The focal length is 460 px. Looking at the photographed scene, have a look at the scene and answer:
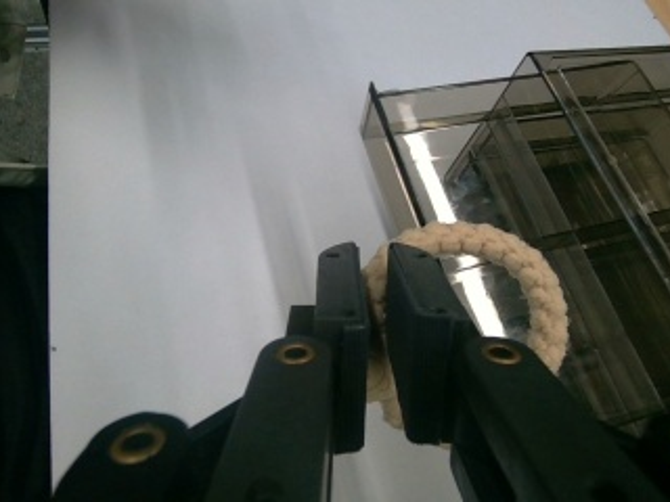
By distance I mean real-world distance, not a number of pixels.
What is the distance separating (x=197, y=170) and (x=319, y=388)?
0.23m

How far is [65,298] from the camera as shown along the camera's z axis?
0.23 metres

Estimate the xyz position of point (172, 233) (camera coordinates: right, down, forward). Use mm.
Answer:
(-89, -10, 248)

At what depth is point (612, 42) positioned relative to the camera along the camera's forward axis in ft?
1.29

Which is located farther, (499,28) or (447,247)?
(499,28)

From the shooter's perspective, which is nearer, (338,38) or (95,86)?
(95,86)

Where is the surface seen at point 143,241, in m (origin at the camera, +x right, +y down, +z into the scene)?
(-0.103, -0.005, 0.243)

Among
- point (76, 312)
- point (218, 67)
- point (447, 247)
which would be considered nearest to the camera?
point (447, 247)

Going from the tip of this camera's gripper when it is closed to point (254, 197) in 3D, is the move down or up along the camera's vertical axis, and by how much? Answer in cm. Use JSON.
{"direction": "up", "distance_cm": 3.8}

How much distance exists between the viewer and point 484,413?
0.06 metres

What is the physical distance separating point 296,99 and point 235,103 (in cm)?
4.0

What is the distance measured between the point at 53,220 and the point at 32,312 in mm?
50

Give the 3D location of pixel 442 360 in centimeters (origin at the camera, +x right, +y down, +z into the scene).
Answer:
(1.7, 1.8, 7.4)

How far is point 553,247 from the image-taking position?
210mm

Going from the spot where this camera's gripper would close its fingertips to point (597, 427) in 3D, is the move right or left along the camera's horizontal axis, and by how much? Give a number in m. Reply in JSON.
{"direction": "right", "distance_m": 0.023}

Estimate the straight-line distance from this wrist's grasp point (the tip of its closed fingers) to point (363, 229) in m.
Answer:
0.16

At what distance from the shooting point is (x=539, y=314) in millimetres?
93

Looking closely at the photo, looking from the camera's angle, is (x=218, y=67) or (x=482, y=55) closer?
(x=218, y=67)

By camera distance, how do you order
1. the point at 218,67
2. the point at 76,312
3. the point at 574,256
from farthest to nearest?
the point at 218,67 > the point at 76,312 > the point at 574,256

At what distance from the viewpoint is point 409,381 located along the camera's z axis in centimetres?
7.6

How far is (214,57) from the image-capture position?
30.8cm

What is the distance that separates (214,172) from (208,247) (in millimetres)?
50

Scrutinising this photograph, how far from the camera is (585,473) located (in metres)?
0.05

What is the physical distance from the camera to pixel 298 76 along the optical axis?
314mm

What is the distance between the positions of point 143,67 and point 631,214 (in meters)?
0.29

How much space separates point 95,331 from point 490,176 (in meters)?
0.22

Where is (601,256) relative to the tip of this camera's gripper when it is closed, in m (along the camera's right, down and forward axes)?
(0.101, -0.004, 0.073)
